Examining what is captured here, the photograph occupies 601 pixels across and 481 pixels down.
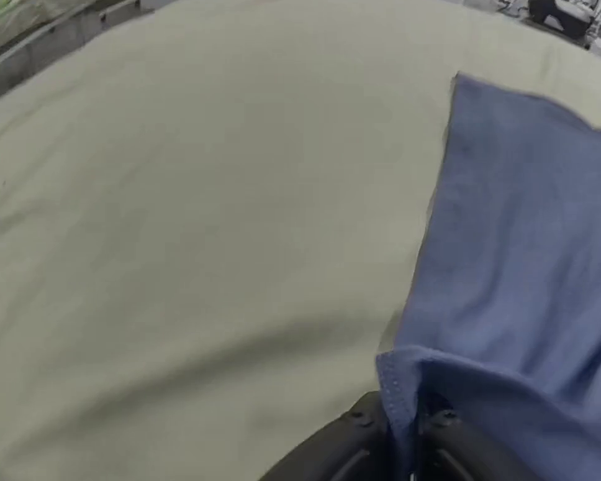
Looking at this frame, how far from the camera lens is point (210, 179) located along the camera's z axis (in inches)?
10.20

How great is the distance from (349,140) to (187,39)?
0.368 meters

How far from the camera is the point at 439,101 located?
342 mm

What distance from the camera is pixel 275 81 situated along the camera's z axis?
36.4 cm

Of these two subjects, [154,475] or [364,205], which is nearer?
[154,475]

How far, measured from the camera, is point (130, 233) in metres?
0.228

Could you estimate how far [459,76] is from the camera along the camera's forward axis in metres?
0.385

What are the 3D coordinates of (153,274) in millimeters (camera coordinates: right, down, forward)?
(-91, 20, 207)

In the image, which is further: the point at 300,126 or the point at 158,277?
the point at 300,126

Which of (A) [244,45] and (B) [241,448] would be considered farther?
(A) [244,45]

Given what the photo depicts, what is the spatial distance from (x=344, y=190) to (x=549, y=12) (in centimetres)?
412.9

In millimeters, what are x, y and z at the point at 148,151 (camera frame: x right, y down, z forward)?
(-133, -74, 286)

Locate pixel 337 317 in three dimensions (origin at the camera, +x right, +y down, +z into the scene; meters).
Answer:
(0.019, 0.041, 0.185)

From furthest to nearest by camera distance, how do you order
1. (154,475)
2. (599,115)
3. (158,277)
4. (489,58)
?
(489,58) > (599,115) > (158,277) > (154,475)

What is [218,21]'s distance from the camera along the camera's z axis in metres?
0.542

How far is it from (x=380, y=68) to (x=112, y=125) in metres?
0.311

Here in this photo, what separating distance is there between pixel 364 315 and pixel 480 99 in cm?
30.0

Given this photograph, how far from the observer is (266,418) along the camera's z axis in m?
0.154

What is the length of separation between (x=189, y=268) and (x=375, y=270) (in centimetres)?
11.1

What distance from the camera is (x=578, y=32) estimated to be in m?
2.492

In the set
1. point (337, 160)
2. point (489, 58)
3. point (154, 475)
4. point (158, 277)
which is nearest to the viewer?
point (154, 475)

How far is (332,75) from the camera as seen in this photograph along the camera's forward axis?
1.230 ft

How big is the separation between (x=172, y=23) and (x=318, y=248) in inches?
22.67
